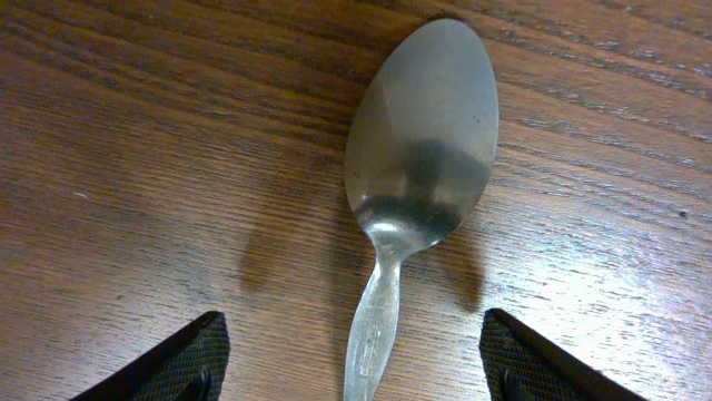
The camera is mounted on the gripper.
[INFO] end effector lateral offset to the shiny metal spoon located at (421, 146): Right 1.3 cm
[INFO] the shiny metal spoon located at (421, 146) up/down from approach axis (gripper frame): Up 5.1 cm
